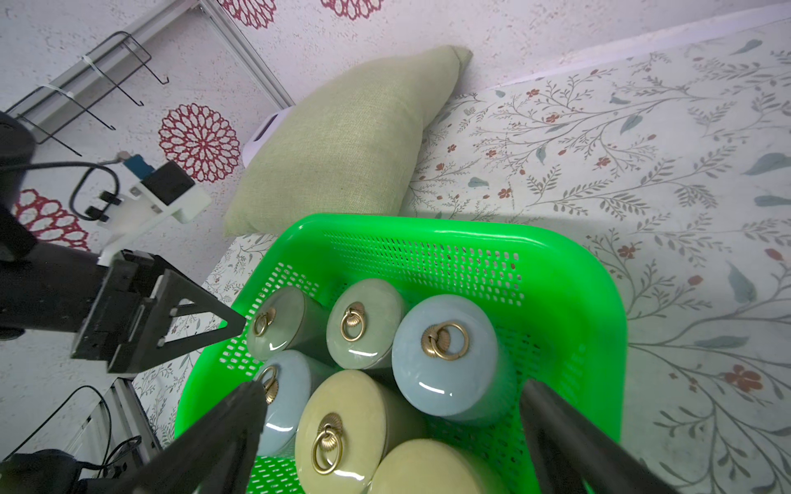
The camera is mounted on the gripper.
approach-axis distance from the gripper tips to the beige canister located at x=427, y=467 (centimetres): 2.7
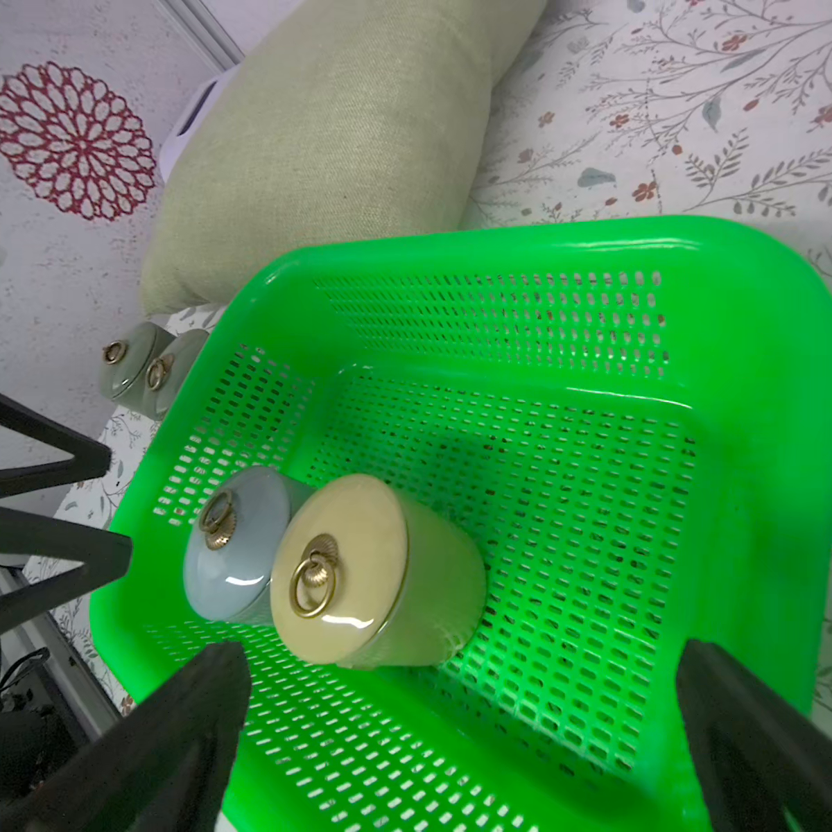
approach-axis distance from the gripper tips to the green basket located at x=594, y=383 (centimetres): 19.6
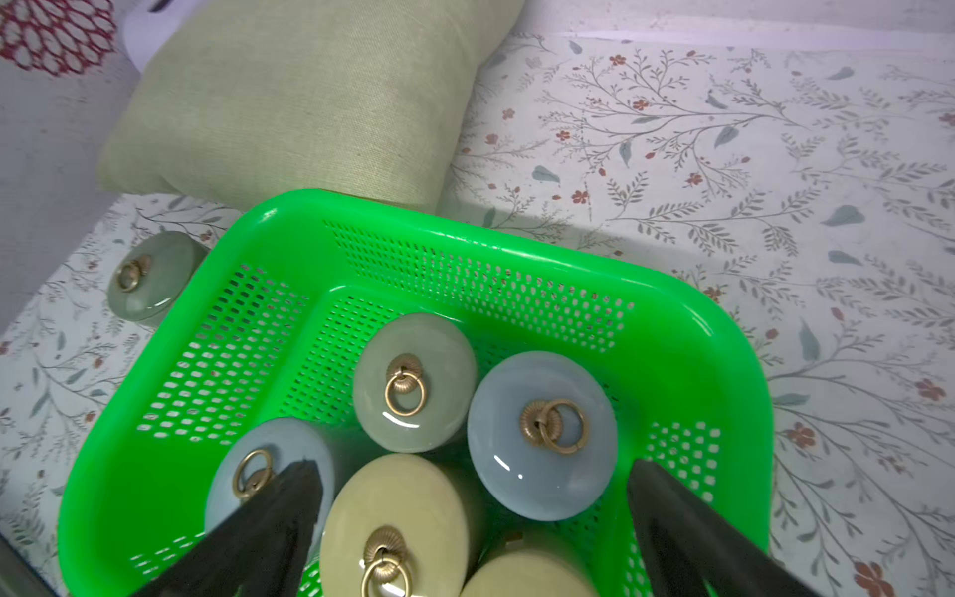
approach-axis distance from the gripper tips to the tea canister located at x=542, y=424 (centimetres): 6.1
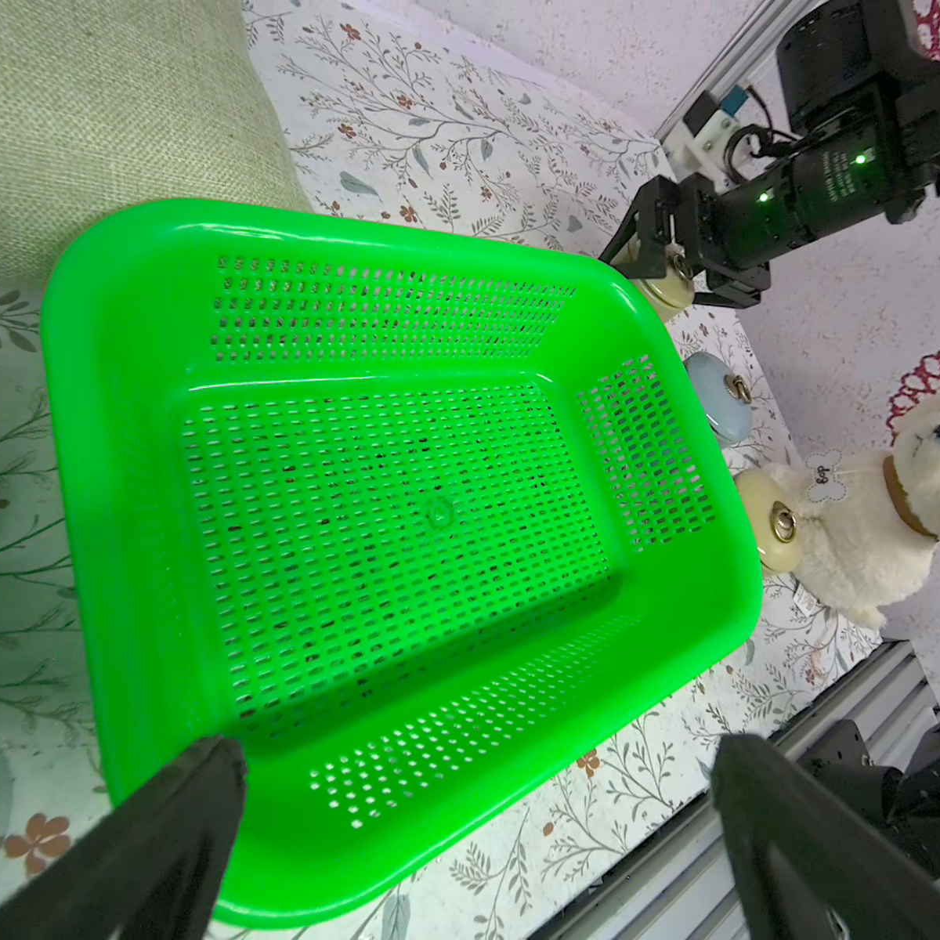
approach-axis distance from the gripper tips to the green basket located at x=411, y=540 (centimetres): 20.9
